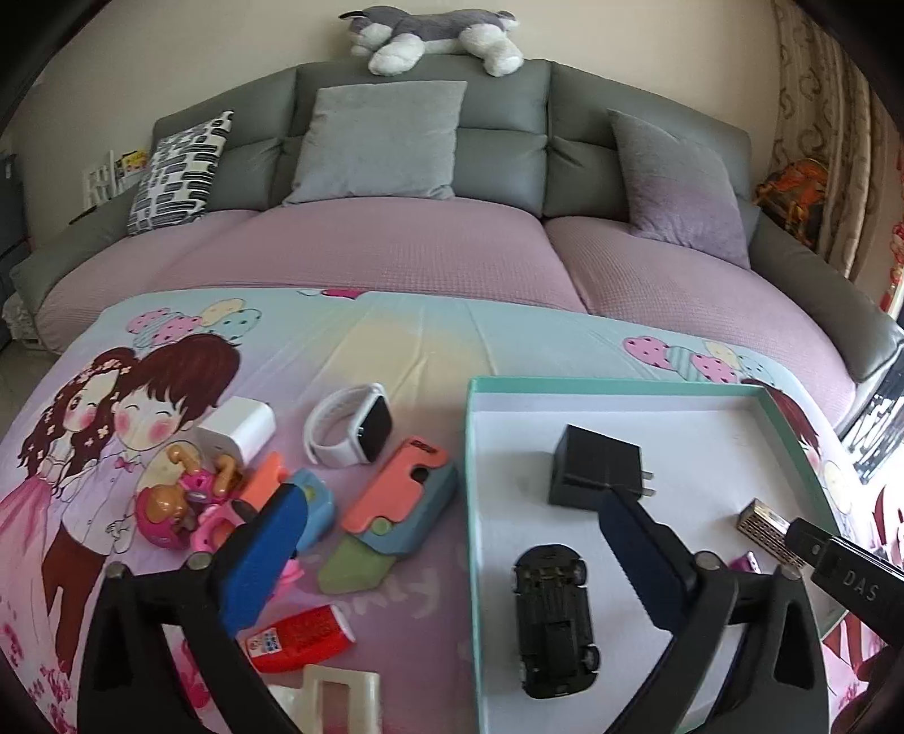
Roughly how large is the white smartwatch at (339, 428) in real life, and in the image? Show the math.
Physical span ≈ 5.8 cm
Edge pixels: (303, 435), (391, 419)
Span in pixels = √((391 - 303)² + (435 - 419)²) = 89 px
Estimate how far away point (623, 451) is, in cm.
18.6
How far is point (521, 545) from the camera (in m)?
0.173
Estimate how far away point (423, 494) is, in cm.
18.0
